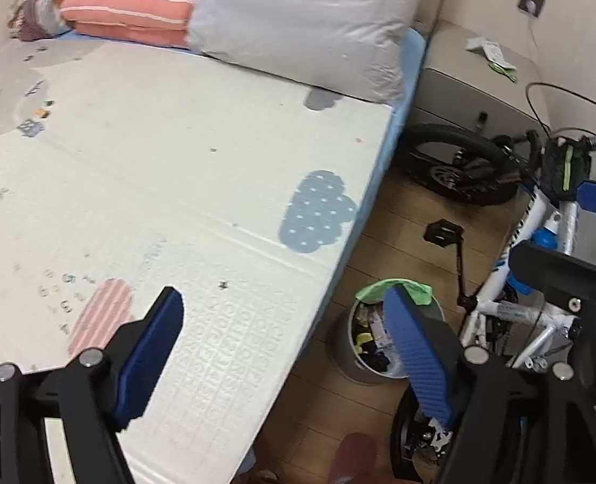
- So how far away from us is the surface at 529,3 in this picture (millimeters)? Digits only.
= 660
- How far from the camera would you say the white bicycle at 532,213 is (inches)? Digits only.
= 23.9
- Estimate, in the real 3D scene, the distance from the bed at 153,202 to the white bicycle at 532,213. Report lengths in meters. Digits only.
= 0.790
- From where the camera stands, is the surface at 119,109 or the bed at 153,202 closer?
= bed at 153,202
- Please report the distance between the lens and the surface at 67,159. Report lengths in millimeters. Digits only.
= 558
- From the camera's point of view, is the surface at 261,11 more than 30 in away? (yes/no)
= No
